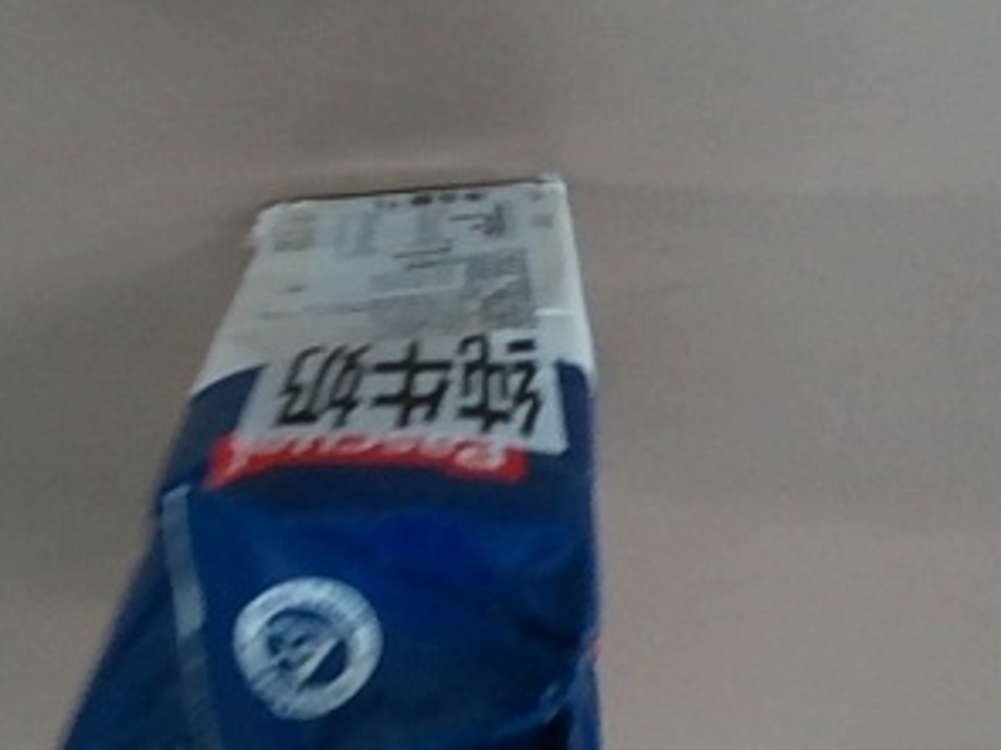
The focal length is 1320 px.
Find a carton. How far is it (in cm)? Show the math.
Pixel: (378, 721)
Endpoints: (99, 660), (594, 639)
Span in pixels = √((594 − 99)² + (660 − 639)²) = 495 px
Actual span ≈ 6.3 cm
Distance from the camera = focal length × actual span ÷ span in pixels = 1320 × 6.3 ÷ 495 = 16.8 cm
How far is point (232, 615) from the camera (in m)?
0.17
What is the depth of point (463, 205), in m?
0.31
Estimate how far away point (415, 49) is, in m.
0.31
